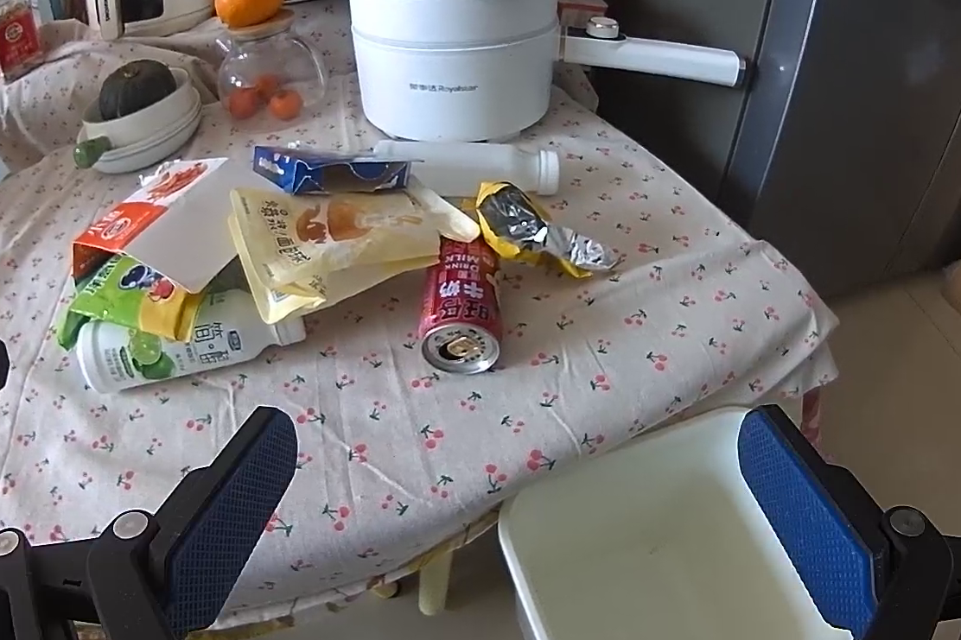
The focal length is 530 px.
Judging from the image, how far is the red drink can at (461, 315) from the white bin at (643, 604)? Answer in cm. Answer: 29.7 centimeters.
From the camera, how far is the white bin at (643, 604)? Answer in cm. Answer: 36.9 centimeters.
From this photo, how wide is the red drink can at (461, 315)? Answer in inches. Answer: 1.8 inches.
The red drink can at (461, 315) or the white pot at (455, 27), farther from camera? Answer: The white pot.
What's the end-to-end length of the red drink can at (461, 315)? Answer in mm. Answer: 84 millimeters.
